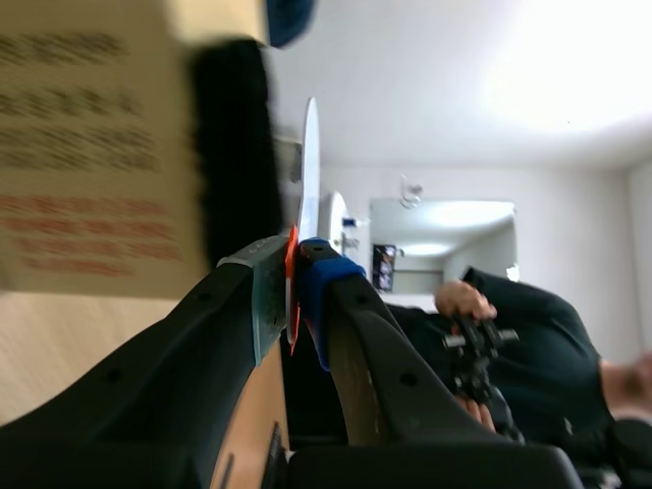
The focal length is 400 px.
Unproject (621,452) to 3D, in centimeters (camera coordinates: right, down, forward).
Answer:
(48.3, 35.1, 65.5)

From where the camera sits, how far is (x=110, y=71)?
0.116m

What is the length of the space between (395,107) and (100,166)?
1.776 meters

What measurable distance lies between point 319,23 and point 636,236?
2.029 metres

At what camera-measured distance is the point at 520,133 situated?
75.65 inches

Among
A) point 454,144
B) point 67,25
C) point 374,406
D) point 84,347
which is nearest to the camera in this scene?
point 374,406

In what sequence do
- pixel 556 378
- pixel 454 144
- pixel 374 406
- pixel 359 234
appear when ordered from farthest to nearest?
pixel 359 234 → pixel 454 144 → pixel 556 378 → pixel 374 406

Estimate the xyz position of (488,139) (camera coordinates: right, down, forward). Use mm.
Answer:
(784, -518, 1993)

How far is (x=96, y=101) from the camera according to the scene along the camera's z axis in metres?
0.121

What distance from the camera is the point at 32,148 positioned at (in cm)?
13.3

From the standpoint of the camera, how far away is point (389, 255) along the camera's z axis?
9.468ft

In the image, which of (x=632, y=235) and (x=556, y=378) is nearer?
(x=556, y=378)

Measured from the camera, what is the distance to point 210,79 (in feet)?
0.406

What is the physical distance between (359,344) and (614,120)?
2144 mm

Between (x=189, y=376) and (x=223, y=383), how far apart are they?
0.044 ft

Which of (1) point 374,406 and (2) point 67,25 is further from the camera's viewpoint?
(2) point 67,25

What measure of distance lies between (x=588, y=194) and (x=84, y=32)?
8.661 ft

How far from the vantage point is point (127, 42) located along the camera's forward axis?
0.111 meters

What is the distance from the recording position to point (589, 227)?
223.2 cm

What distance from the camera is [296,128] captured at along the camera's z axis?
2017mm

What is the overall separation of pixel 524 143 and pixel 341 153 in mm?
963

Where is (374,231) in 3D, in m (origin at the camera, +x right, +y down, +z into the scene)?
(0.288, -0.071, 2.740)

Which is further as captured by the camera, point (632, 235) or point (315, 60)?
point (632, 235)
